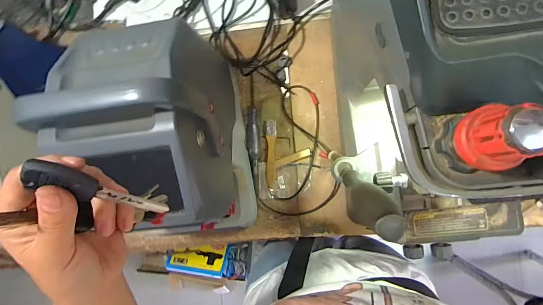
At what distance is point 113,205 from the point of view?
8.75 inches

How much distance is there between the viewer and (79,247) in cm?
20.4

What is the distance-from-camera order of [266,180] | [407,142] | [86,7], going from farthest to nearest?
1. [86,7]
2. [266,180]
3. [407,142]

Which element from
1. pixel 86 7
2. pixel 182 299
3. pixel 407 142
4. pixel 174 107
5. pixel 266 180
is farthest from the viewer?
pixel 182 299

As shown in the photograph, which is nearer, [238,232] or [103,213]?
[103,213]

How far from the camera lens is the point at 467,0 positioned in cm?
23.9

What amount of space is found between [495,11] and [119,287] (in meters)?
0.349

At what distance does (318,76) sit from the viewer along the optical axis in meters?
0.644

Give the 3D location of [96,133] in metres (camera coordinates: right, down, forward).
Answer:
(-0.204, -0.022, 0.383)

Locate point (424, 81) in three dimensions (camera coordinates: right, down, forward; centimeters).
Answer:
(12.5, -5.8, 26.6)

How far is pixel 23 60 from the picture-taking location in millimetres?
589

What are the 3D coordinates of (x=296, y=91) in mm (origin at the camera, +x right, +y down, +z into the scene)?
(50, -122, 649)

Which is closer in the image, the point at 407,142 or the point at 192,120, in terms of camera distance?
the point at 407,142

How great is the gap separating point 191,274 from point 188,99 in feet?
3.355

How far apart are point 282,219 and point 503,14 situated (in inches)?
19.25

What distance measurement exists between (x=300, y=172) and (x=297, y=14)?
317mm

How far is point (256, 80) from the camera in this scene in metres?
0.664

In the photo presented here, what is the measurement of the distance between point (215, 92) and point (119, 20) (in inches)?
14.30

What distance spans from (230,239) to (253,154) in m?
0.179

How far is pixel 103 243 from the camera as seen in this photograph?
0.783ft

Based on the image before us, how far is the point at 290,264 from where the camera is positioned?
51.6 cm

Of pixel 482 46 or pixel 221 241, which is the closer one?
pixel 482 46

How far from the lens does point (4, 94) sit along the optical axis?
516 mm
